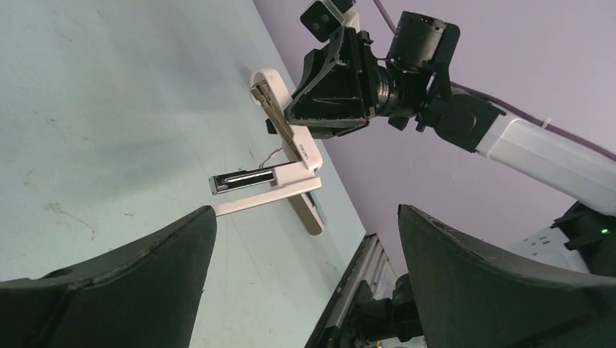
Can you tell how far the point at (134, 175) is from the camera? -> 30.2 cm.
What's the distance to the point at (314, 314) from the camera position? -> 46.0 cm.
Estimate the camera's range to the point at (133, 323). -> 8.0 cm.
So how far away from us is the point at (24, 264) in this picture? -> 20.6 cm.
Assess if the point at (16, 44) is at a larger distance from the camera than the point at (176, 130). Reply YES or NO. -> NO.
